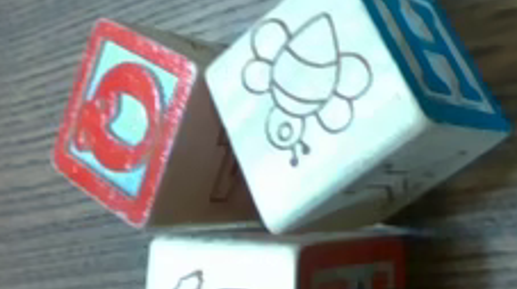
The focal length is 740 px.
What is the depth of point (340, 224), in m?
0.116
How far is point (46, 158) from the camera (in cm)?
18.7
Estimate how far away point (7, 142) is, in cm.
19.8
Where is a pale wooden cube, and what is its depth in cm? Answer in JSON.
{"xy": [356, 101], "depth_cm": 10.0}
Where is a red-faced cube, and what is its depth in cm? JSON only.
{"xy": [142, 153], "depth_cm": 12.2}
